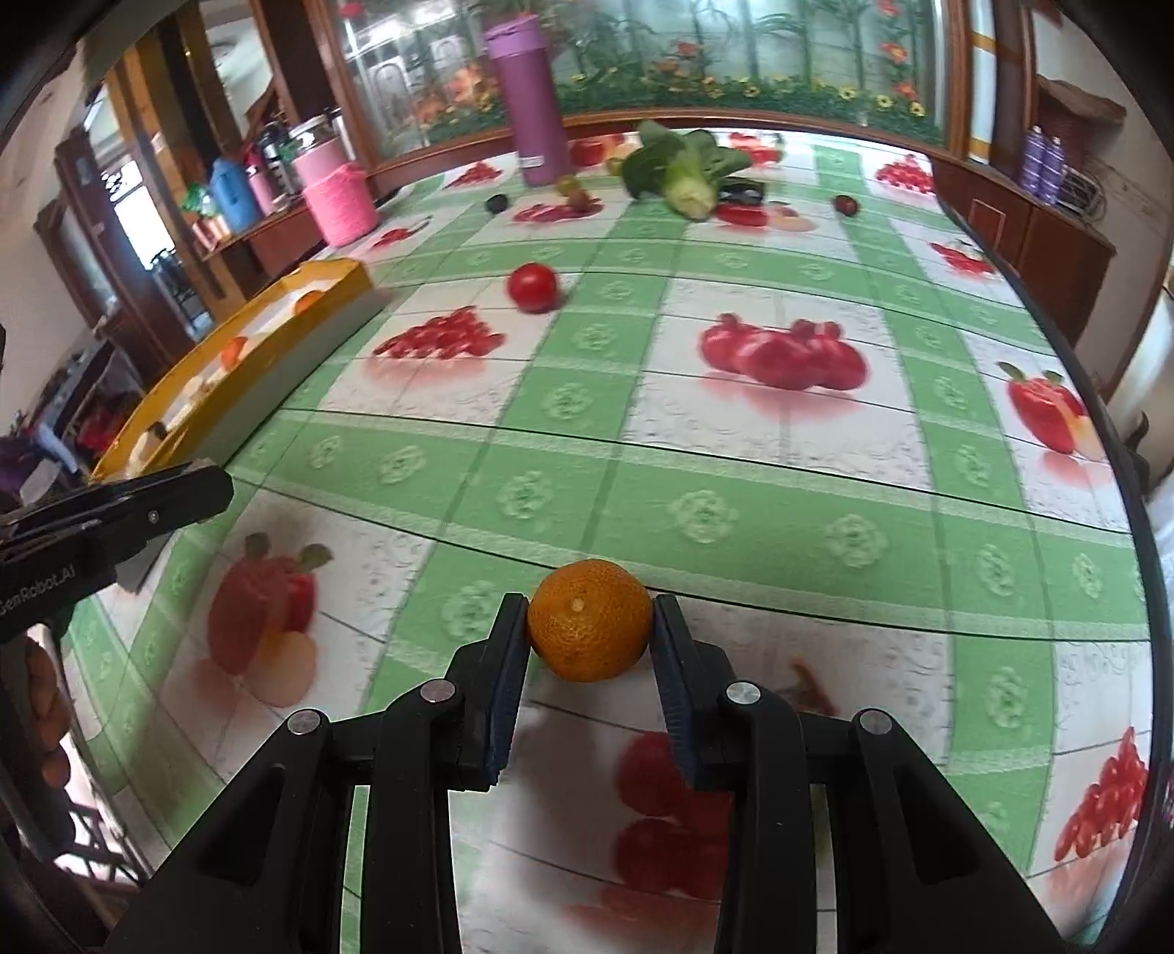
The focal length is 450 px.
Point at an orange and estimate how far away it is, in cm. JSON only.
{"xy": [588, 617], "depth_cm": 10.4}
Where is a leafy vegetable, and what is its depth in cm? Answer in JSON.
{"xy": [679, 166], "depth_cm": 29.9}
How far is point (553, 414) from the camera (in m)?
0.200
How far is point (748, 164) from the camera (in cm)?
31.4
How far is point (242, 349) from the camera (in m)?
0.267
